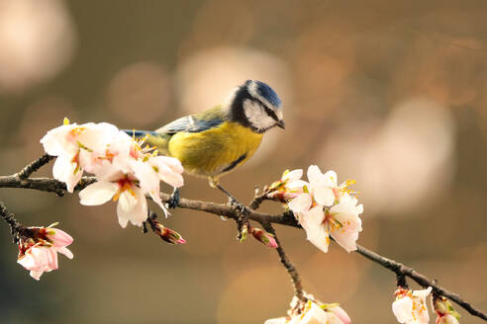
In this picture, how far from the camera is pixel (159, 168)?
348 mm
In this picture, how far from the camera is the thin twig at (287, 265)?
392 mm
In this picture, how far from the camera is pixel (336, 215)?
383 mm
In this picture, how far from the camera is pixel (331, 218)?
384 mm
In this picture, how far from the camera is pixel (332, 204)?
380 mm
